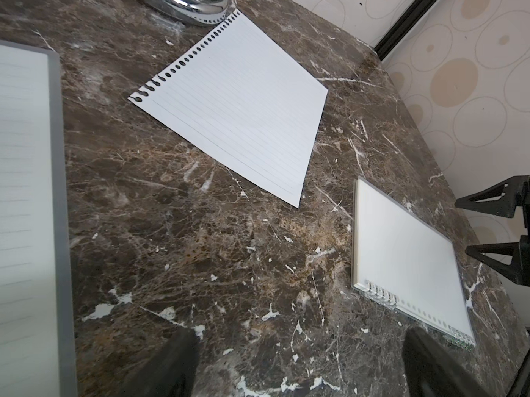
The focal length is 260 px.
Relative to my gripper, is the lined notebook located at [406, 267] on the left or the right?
Right
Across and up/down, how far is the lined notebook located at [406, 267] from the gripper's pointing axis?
Right by 14.1 cm / down by 13.9 cm
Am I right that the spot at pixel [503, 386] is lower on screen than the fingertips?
Yes
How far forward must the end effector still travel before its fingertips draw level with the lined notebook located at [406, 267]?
19.6 cm
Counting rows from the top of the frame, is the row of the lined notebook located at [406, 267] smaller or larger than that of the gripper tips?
Smaller
